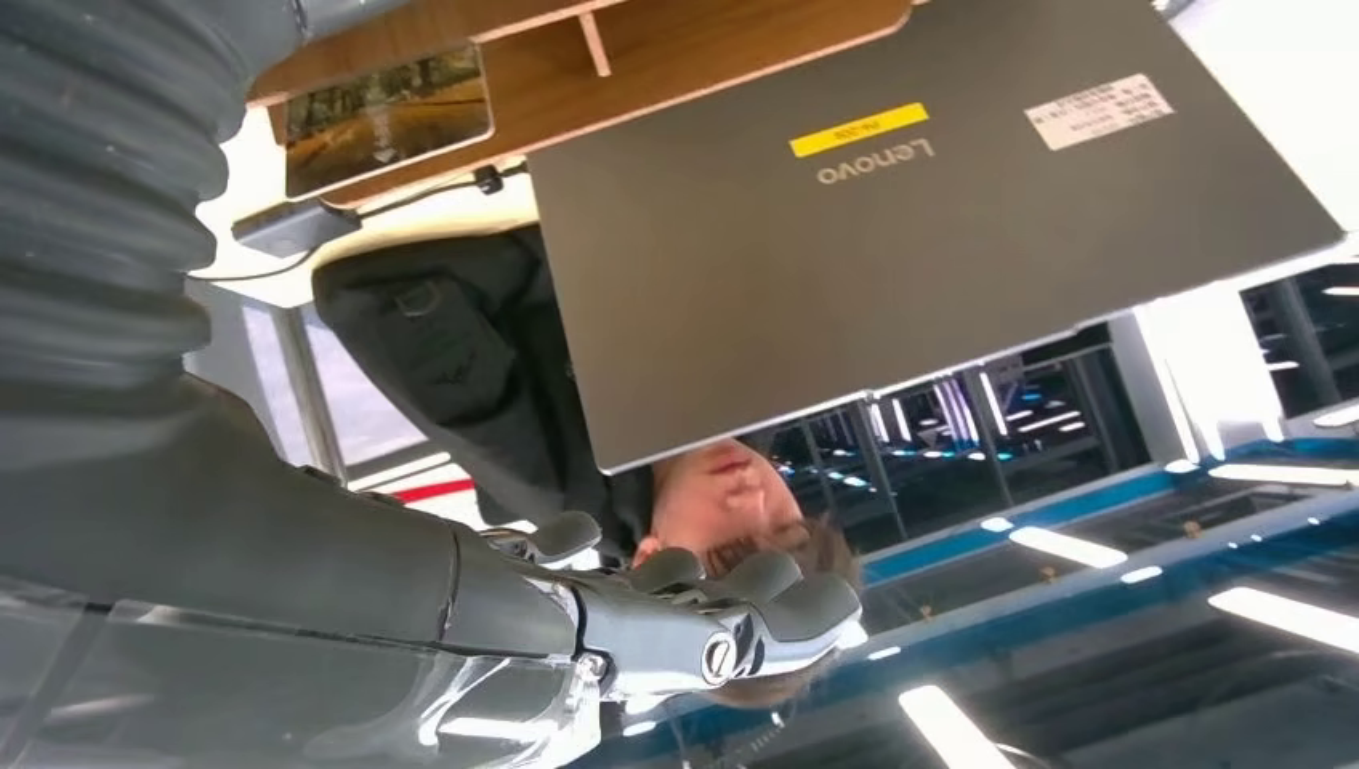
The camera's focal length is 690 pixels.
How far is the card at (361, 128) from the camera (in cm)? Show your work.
True span ≈ 5.4 cm
Edges: (285, 151), (483, 93)
Apparent span = √((483 - 285)² + (151 - 93)²) = 206 px
Distance = focal length × true span / apparent span = 690 × 5.4 / 206 = 18.1 cm
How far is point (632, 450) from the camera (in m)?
0.318
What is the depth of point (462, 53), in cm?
18.7
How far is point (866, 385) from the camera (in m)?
0.318
